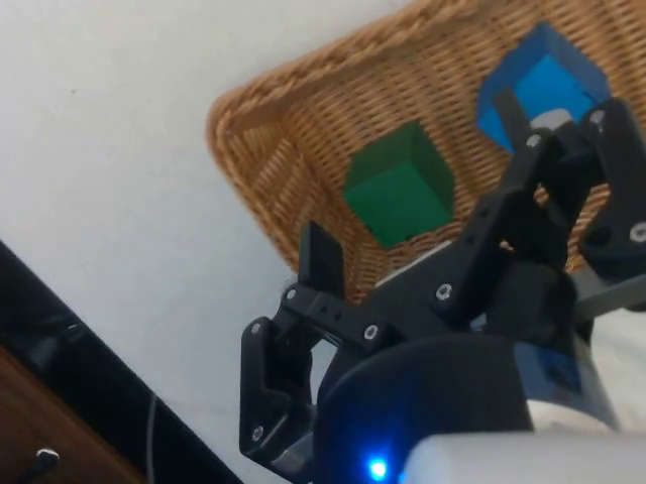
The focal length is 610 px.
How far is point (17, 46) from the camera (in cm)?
42.5
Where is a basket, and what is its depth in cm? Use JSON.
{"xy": [286, 133], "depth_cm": 41.5}
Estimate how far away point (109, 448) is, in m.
0.85
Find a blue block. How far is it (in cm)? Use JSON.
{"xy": [550, 76], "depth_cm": 30.5}
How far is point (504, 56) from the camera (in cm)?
35.6
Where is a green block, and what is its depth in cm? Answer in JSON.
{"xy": [398, 189], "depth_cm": 36.5}
